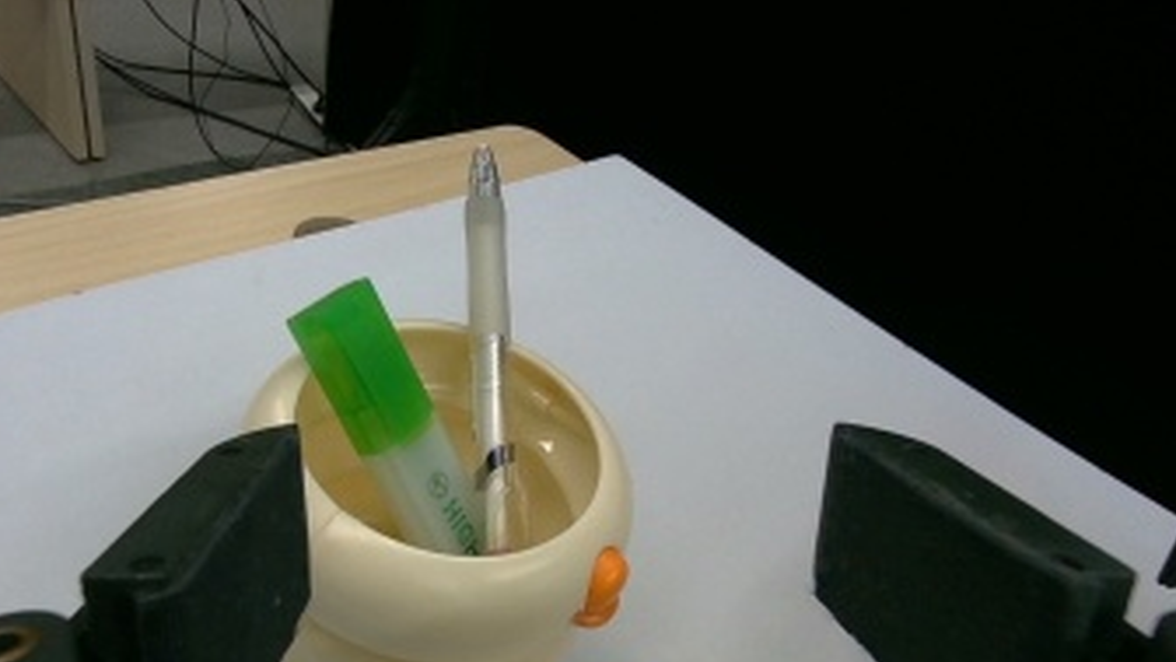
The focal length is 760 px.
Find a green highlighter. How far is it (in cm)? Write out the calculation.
Position in the image: (348, 334)
Edge pixels: (356, 447), (433, 406)
Apparent span = √((433 - 356)² + (447 - 406)²) = 87 px
Actual span ≈ 2.3 cm
Distance = focal length × actual span / apparent span = 760 × 2.3 / 87 = 20.1 cm
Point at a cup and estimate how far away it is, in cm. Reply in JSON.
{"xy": [435, 632], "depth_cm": 16.3}
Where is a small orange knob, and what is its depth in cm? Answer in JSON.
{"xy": [610, 572], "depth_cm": 17.7}
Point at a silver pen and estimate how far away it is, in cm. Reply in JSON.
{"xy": [484, 201], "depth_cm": 20.8}
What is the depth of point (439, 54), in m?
1.30
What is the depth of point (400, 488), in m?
0.20
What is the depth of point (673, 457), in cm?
35.2
